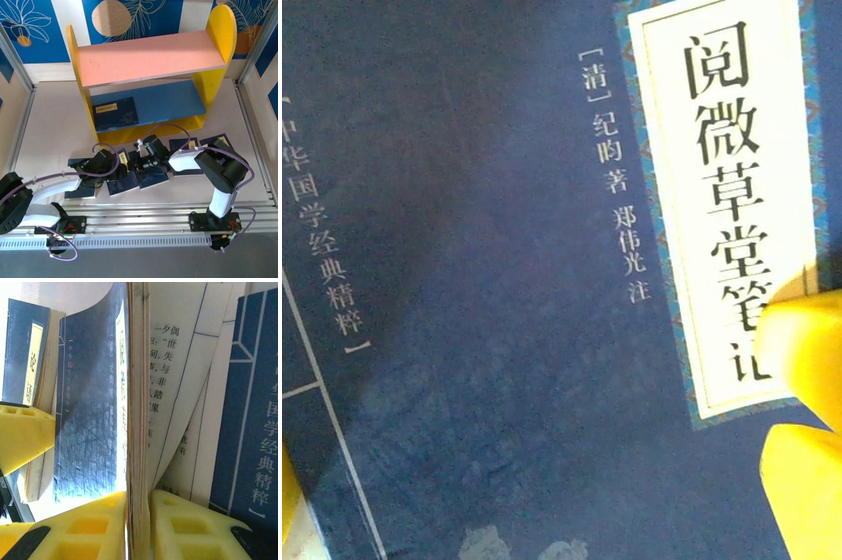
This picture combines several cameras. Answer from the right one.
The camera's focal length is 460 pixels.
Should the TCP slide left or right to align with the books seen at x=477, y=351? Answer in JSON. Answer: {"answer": "left"}
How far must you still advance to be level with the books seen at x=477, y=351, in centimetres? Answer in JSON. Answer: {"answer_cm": 0.7}
